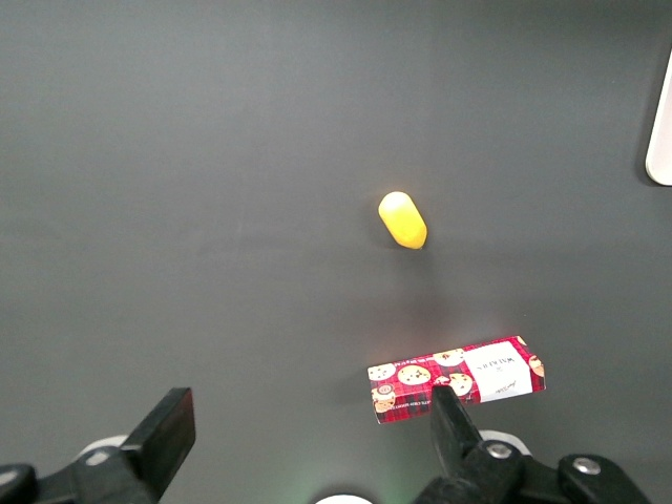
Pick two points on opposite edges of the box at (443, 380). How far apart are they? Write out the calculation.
True size ~ 24.0 cm
Endpoints: (372, 395), (540, 360)
Apparent size = sqrt((540 - 372)**2 + (395 - 360)**2) = 172 px
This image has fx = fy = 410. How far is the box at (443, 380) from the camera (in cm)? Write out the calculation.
Distance from the camera = focal length * true size / apparent size = 410 * 24.0 / 172 = 57.2 cm
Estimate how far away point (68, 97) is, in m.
0.54
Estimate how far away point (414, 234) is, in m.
0.55
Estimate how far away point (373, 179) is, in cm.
56.5
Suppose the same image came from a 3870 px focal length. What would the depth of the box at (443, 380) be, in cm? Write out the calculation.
Distance from the camera = focal length * true size / apparent size = 3870 * 24.0 / 172 = 540.0 cm
